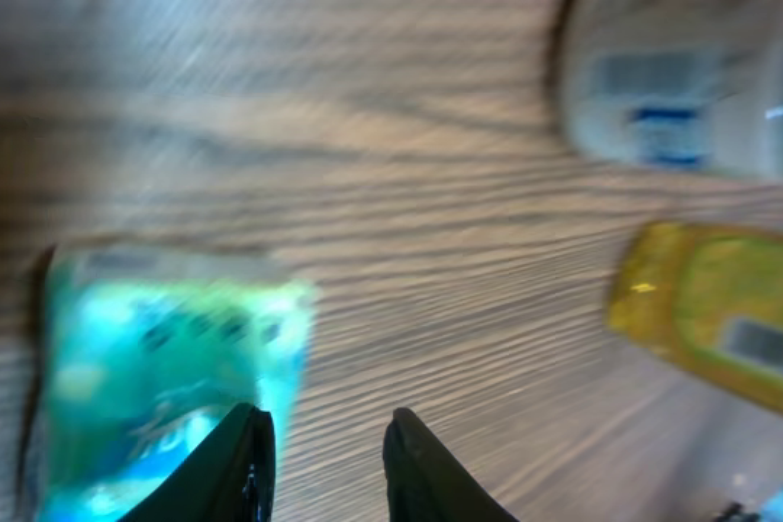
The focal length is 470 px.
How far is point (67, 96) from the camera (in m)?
0.089
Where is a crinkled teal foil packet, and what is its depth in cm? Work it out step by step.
Position in the image: (180, 324)
Edges: (43, 379), (297, 395)
Size in pixels = √((297 - 43)² + (395 - 379)²) = 255 px
Real size ≈ 5.1 cm
Distance from the camera = focal length × real size / size in pixels = 470 × 5.1 / 255 = 9.4 cm
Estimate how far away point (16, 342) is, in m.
0.098
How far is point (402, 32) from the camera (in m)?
0.120
